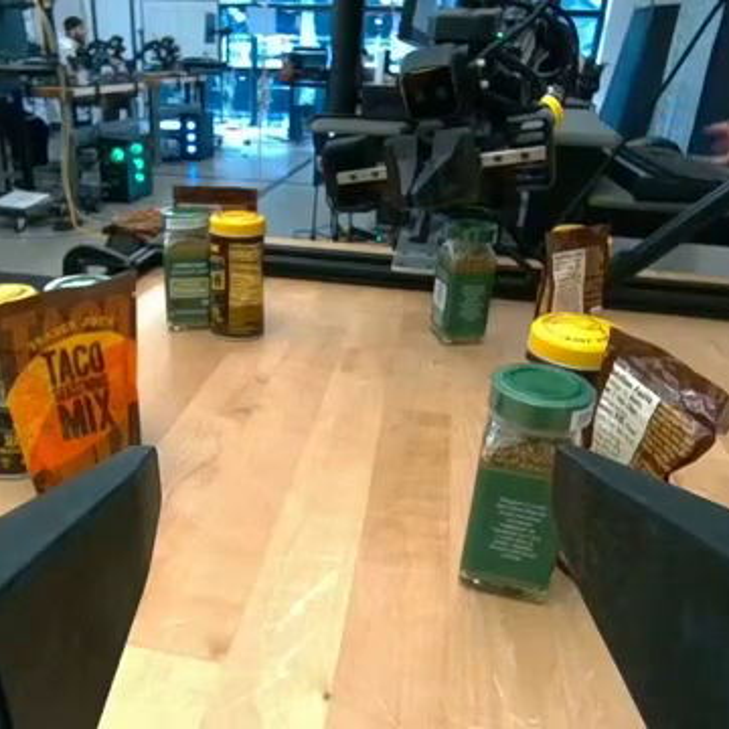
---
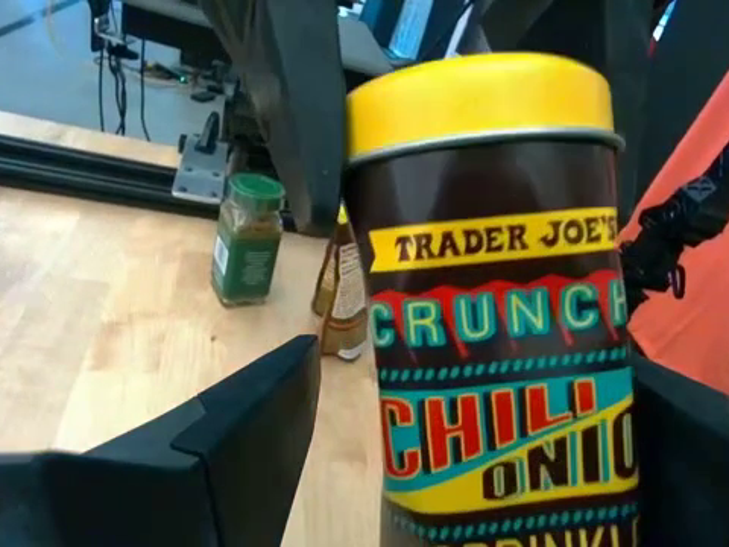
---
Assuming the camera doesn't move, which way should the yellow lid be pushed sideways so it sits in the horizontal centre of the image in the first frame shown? Left
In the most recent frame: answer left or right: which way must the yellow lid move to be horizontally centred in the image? Left
